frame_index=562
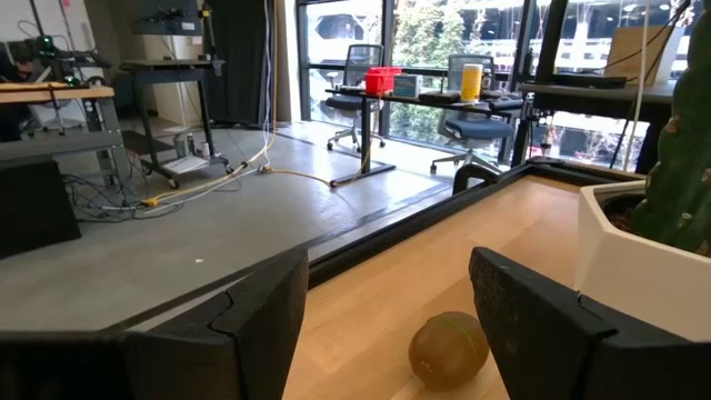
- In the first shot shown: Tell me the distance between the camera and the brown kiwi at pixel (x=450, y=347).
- It's 10.2 inches away.
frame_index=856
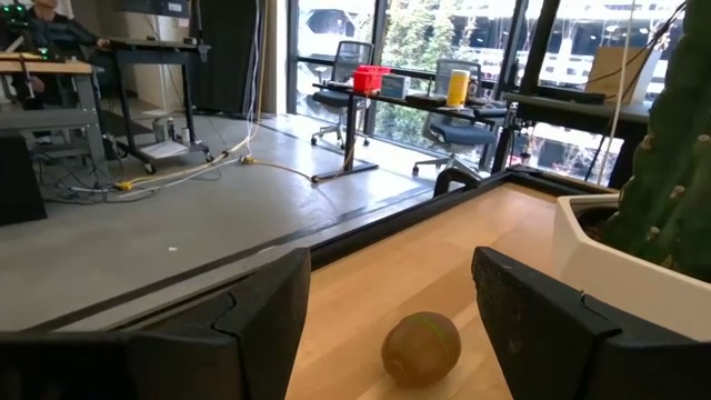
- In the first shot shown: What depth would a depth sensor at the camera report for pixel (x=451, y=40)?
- It's about 133.5 inches away.
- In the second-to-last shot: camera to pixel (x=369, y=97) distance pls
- That's 96.1 inches.
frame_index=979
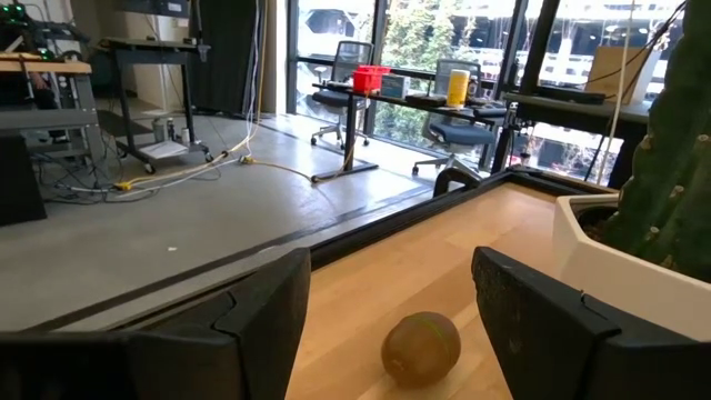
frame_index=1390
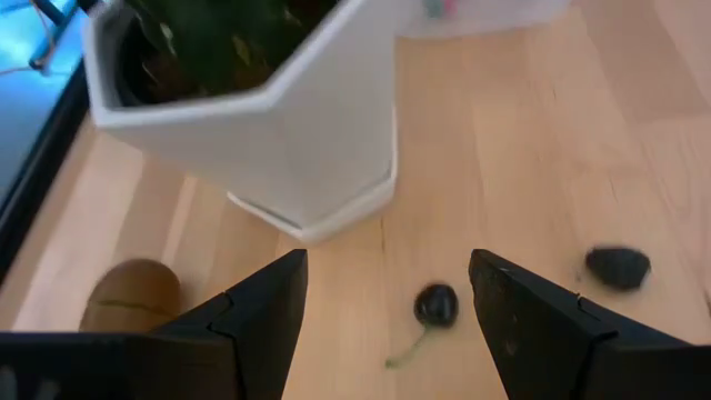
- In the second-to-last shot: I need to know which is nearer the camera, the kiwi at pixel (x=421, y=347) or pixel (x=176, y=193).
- Going with the kiwi at pixel (x=421, y=347).
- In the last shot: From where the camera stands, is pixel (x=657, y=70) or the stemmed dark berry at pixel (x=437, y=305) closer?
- Going with the stemmed dark berry at pixel (x=437, y=305).
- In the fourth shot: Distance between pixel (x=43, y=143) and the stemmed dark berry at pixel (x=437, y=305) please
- Around 15.5 inches.
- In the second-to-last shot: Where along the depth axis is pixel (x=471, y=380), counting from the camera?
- Somewhere near 11.2 inches.
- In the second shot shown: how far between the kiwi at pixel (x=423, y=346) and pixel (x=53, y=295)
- Around 69.5 inches.
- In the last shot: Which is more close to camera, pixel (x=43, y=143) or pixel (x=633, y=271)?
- That's pixel (x=633, y=271).
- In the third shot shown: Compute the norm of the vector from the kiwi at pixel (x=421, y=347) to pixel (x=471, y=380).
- That's roughly 2.4 inches.
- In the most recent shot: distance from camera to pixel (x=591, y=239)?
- 8.1 inches, roughly.
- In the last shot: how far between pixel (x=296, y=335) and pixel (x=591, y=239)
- Around 7.5 inches, point to point.
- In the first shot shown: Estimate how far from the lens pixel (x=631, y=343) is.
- That's 2.2 inches.
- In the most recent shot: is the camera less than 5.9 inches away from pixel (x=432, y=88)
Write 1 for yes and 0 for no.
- 0
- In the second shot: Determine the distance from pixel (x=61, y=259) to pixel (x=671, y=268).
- That's roughly 84.9 inches.
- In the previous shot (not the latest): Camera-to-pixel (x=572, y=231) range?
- 9.4 inches from the camera.
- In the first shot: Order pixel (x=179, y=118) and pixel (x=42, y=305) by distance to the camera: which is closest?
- It looks like pixel (x=42, y=305) is nearer.
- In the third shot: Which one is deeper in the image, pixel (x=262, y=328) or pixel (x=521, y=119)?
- Pixel (x=521, y=119), I'd say.
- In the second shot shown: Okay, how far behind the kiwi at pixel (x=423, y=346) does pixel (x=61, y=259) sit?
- by 55.2 inches
